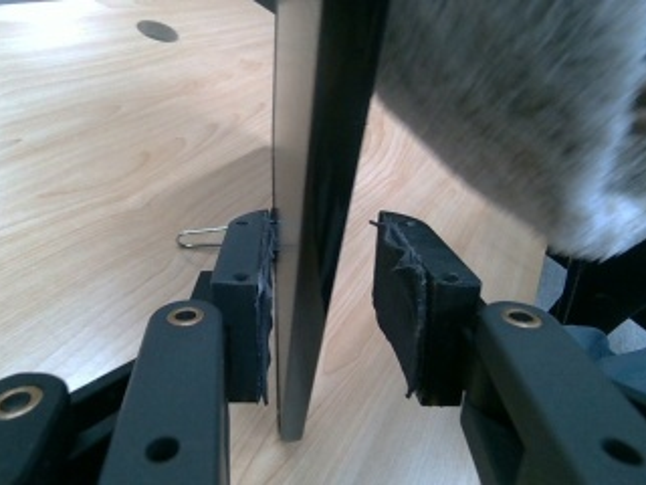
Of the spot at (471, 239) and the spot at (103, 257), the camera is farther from the spot at (471, 239).
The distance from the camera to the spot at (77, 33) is 43.3 centimetres.
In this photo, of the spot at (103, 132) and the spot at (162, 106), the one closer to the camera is the spot at (103, 132).
